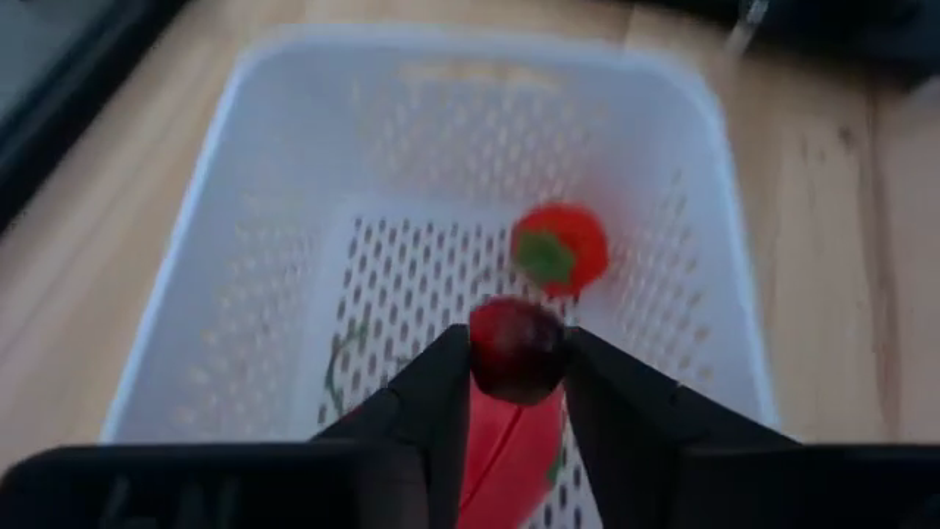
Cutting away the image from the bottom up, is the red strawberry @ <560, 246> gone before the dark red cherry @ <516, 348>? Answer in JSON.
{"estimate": "no"}
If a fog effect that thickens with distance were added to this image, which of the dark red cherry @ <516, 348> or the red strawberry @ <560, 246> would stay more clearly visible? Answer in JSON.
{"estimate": "the dark red cherry"}
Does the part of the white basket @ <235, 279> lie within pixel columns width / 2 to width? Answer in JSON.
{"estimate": "no"}
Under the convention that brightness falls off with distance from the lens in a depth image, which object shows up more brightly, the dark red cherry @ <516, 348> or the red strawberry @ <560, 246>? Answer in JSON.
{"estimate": "the dark red cherry"}
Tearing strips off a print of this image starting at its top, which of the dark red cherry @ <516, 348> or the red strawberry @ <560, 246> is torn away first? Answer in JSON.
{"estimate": "the red strawberry"}
